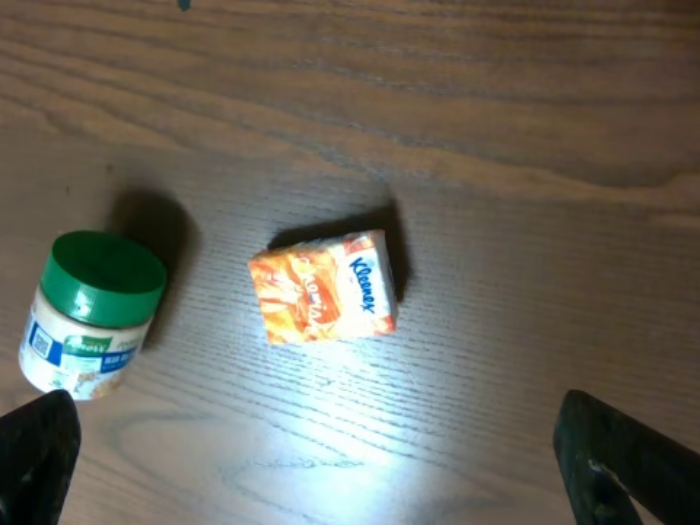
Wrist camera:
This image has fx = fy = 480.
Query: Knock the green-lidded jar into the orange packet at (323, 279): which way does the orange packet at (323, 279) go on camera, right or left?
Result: right
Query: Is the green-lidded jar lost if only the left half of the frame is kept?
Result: no
